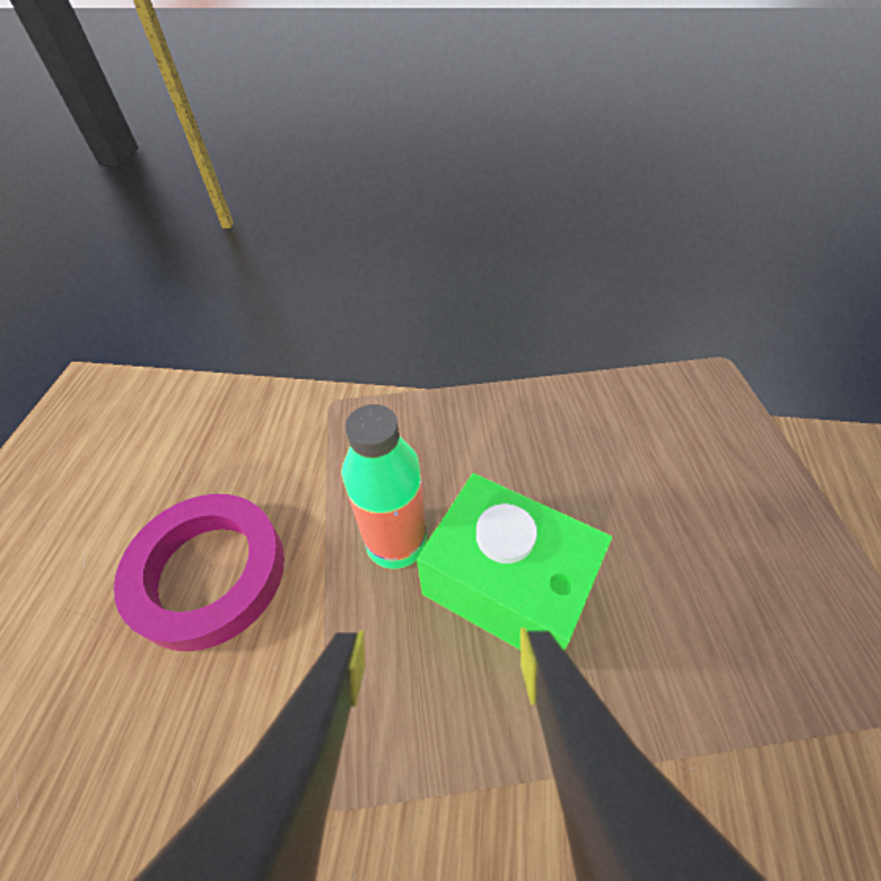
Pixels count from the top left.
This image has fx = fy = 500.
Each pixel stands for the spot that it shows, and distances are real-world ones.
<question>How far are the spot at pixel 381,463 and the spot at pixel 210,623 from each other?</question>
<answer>Around 173 mm.</answer>
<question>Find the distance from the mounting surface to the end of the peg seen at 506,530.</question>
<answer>Around 8 mm.</answer>
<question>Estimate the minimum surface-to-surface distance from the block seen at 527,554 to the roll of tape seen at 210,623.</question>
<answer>Around 109 mm.</answer>
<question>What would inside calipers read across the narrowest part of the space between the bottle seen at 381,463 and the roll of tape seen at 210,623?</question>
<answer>Around 64 mm.</answer>
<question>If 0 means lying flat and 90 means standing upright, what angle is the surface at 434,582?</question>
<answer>Around 90°.</answer>
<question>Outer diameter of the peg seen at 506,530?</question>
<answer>Around 39 mm.</answer>
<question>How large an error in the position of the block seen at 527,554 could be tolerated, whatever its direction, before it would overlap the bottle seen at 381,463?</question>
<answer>Around 17 mm.</answer>
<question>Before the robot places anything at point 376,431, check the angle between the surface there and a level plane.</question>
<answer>Around 0°.</answer>
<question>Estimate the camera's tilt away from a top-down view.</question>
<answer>Around 37°.</answer>
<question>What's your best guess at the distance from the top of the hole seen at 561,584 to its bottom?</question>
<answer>Around 6 mm.</answer>
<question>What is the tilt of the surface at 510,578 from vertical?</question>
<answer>Around 90°.</answer>
